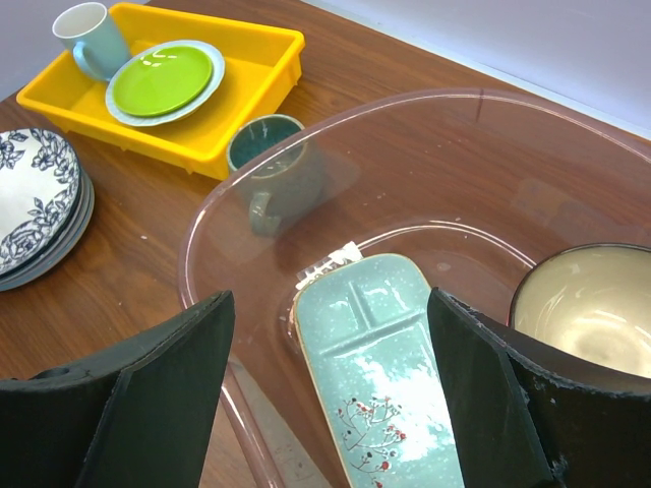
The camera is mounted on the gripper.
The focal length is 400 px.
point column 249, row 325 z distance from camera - 41.3 cm
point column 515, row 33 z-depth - 51.6 cm
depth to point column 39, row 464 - 5.6 cm
